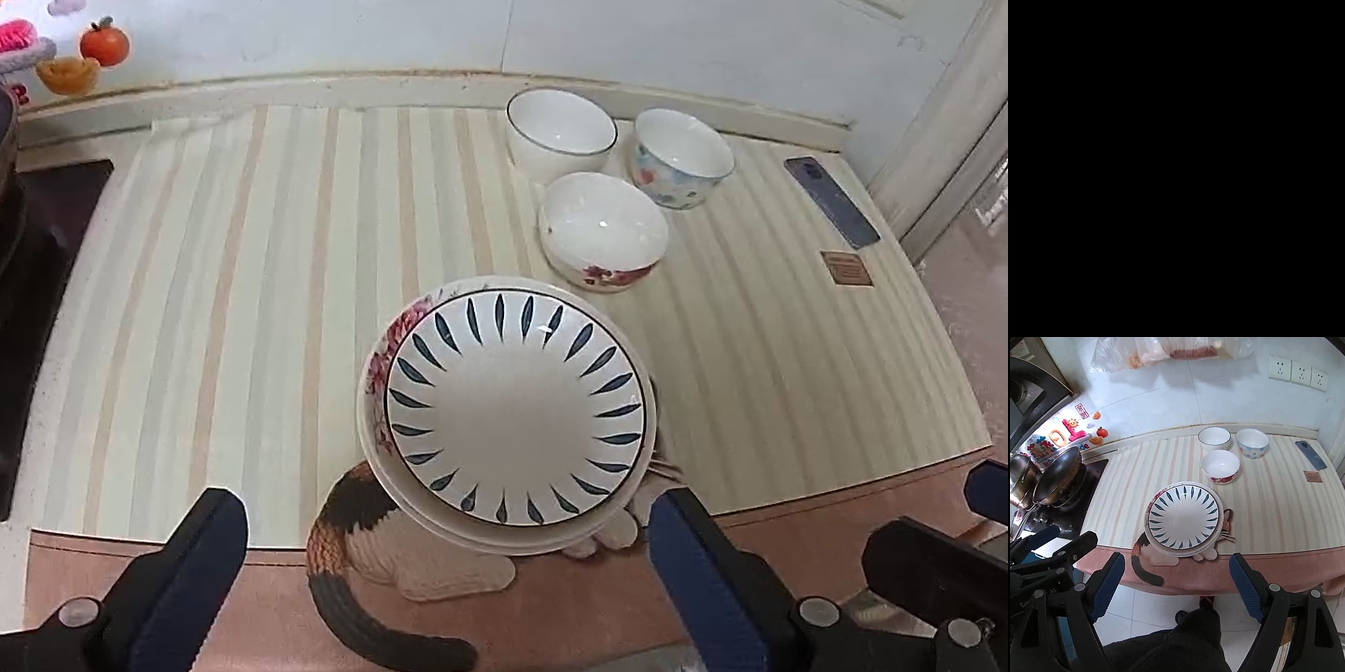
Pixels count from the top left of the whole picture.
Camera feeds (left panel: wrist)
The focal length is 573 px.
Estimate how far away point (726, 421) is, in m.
0.436
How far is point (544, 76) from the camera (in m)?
0.608
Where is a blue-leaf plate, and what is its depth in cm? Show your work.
Pixel: (522, 415)
Edge pixels: (357, 415), (658, 415)
Apparent size = 658 − 357 = 301 px
True size ≈ 20.9 cm
Distance from the camera = focal length × true size / apparent size = 573 × 20.9 / 301 = 39.8 cm
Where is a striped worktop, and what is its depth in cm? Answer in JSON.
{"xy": [254, 298], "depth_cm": 46.1}
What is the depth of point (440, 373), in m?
0.411
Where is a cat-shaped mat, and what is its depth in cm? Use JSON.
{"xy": [391, 546], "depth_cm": 36.5}
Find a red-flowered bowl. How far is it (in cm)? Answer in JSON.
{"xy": [605, 233], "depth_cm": 51.7}
